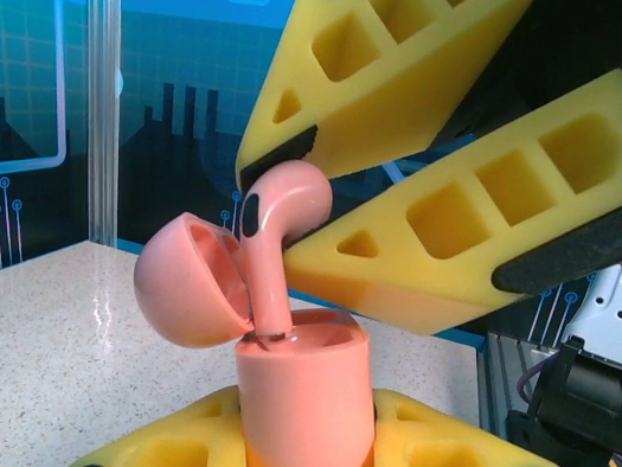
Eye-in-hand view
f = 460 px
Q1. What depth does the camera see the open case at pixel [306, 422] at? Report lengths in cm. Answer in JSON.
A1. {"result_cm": 6.1}

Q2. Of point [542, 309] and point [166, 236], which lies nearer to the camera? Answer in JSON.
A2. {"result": "point [166, 236]"}

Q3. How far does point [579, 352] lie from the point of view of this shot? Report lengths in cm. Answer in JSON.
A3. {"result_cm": 36.8}

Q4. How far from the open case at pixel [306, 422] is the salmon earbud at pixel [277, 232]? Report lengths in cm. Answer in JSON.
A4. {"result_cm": 3.0}

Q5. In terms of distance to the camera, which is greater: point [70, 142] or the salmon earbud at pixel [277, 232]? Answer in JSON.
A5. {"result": "point [70, 142]"}

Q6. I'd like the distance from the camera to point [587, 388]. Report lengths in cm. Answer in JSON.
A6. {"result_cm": 36.0}

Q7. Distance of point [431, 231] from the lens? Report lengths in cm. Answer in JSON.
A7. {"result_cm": 7.9}

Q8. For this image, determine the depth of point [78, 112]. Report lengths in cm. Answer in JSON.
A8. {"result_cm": 80.2}

